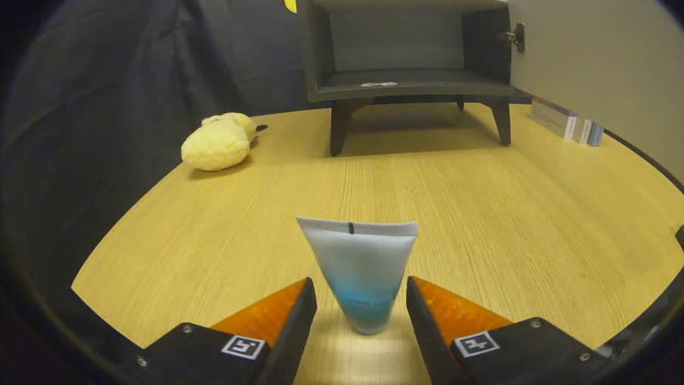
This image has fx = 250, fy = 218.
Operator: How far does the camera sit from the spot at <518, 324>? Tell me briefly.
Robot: It's about 6.6 cm away.
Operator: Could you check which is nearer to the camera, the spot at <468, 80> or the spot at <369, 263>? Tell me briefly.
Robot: I'd say the spot at <369, 263>.
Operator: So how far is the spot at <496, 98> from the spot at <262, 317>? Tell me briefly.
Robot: approx 45.1 cm
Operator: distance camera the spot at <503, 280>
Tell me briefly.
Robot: Somewhere near 17.4 cm.
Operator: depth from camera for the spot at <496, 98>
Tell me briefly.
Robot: Maybe 33.3 cm.
